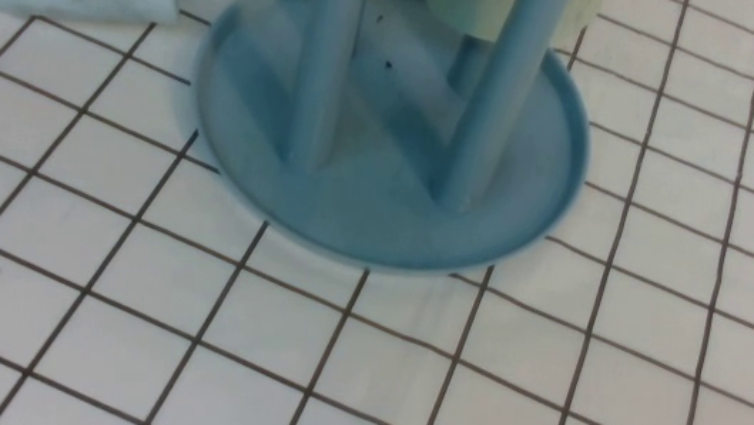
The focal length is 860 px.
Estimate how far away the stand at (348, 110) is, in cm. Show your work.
Physical span ≈ 18.7 cm
Opposite edges: (197, 110), (583, 110)
Span in pixels = 583 - 197 = 386 px
Distance = focal length * physical span / span in pixels = 860 * 18.7 / 386 = 41.7 cm
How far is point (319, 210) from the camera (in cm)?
37.7
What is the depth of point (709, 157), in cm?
43.6
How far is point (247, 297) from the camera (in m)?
0.353
